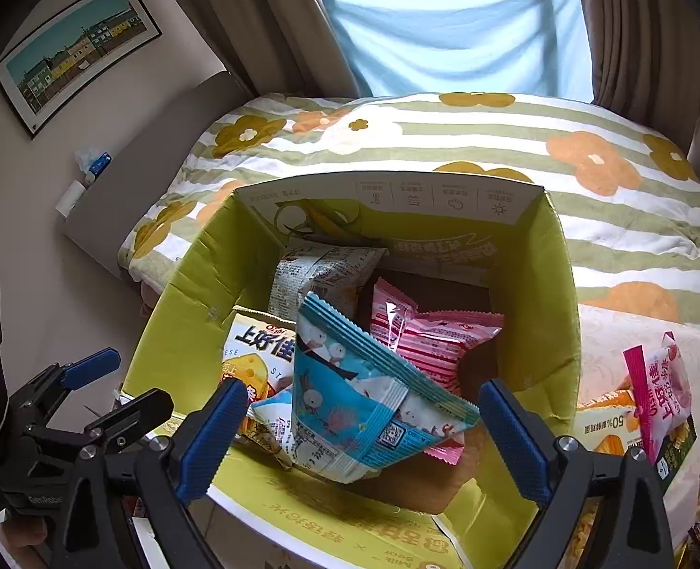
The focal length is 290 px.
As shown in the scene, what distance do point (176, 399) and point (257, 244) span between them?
0.637 ft

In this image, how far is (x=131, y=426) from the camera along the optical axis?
0.302ft

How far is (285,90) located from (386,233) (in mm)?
1378

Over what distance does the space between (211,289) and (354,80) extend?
1.345 m

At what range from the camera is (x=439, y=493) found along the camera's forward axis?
0.583ft

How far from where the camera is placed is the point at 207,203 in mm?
768

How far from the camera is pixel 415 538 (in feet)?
0.412

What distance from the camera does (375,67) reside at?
1.101 meters

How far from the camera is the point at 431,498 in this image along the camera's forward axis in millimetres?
177

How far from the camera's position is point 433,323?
0.683 feet

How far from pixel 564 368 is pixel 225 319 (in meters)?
0.306

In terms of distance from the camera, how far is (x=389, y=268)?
1.010ft

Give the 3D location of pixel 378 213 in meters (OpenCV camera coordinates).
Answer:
(0.025, -0.064, 0.255)

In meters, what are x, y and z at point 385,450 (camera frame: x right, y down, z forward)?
(0.018, 0.086, 0.132)

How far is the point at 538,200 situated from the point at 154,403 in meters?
0.265

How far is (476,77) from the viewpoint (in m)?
0.953

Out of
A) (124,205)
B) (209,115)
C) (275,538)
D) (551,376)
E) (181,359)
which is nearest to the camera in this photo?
(275,538)

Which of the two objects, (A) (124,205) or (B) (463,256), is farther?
(A) (124,205)

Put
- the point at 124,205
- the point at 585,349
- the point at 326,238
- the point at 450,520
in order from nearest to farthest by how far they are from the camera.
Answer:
the point at 450,520
the point at 585,349
the point at 326,238
the point at 124,205

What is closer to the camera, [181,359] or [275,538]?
[275,538]

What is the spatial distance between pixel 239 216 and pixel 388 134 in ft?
2.217

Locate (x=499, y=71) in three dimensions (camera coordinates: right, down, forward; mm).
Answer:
(629, -941, 881)
